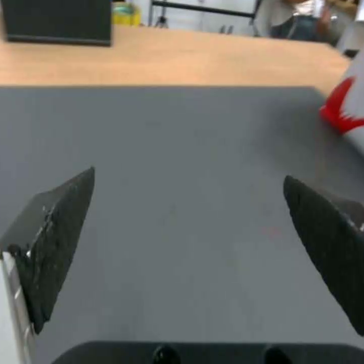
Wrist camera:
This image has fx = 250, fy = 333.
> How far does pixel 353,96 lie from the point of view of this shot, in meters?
Roughly 0.446 m from the viewpoint.
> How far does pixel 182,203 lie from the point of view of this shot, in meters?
Roughly 0.310 m from the viewpoint.
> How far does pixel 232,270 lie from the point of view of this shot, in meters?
Roughly 0.270 m from the viewpoint.
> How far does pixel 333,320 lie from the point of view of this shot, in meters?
Roughly 0.263 m from the viewpoint.
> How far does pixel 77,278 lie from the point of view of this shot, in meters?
Roughly 0.226 m from the viewpoint.
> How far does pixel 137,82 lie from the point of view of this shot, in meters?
Roughly 0.469 m from the viewpoint.
